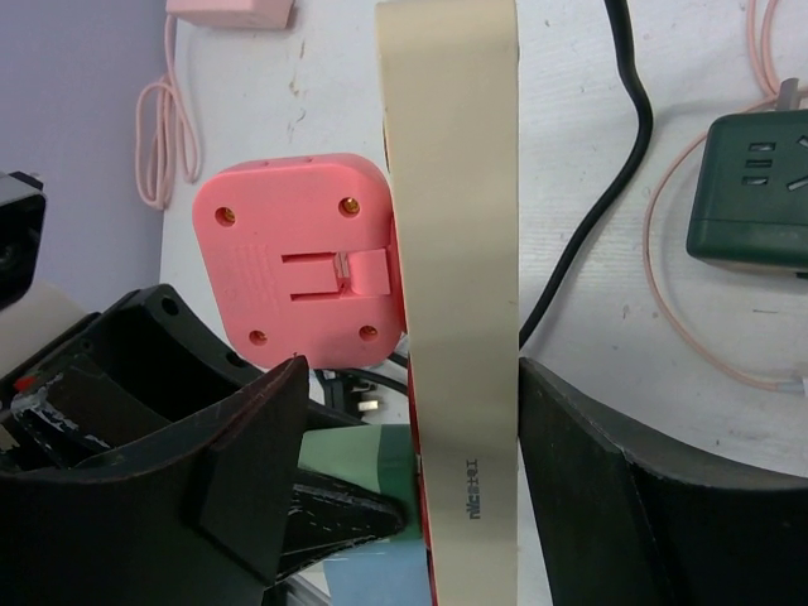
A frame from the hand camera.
Horizontally speaking, is the dark green adapter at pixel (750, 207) between the pink power strip socket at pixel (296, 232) and the left edge of the image?

no

Listing them right to left as the camera sees them, which should I name first, the dark green adapter or the pink power strip socket?

the dark green adapter

